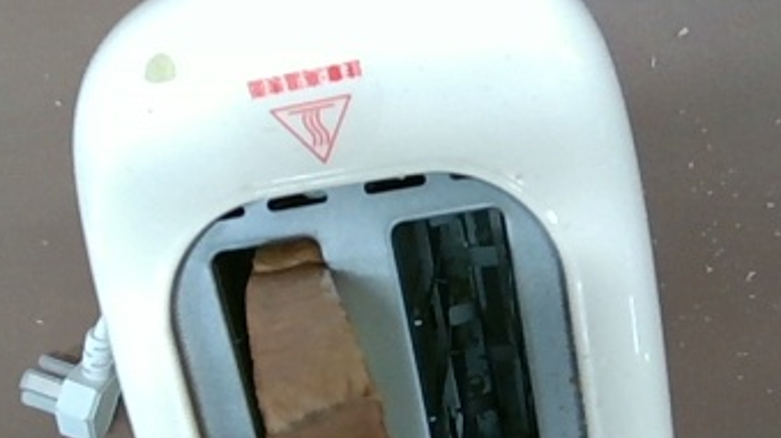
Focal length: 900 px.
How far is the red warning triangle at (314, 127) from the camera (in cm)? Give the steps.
Physical span ≈ 1.2 cm
Endpoints: (310, 102), (321, 159)
Apparent span = √((321 - 310)² + (159 - 102)²) = 58 px
Depth = focal length · physical span / apparent span = 900 · 1.2 / 58 = 18.6 cm
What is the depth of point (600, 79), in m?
0.188
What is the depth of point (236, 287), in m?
0.210
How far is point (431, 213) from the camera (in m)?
0.199
